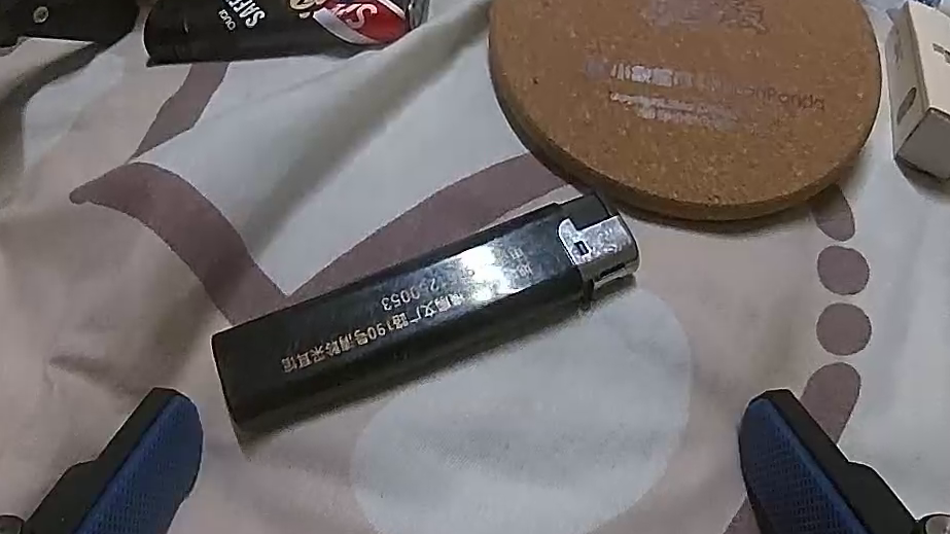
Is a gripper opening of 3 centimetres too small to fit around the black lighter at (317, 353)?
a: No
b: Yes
a

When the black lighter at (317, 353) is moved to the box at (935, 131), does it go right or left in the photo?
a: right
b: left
a

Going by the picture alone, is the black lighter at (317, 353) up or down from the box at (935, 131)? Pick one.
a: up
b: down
b

